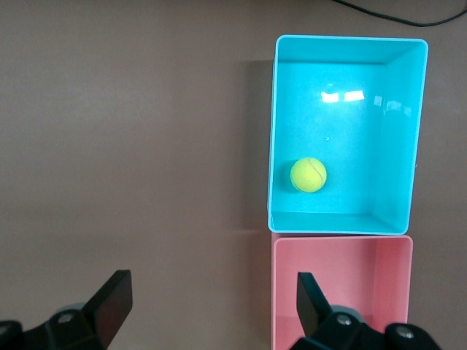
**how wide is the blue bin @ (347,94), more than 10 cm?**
Yes.

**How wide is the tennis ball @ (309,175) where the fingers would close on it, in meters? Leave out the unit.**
0.064

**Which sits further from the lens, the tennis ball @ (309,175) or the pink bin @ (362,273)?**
pink bin

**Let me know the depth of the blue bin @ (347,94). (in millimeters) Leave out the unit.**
549

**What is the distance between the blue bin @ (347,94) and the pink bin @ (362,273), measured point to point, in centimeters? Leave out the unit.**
37.0

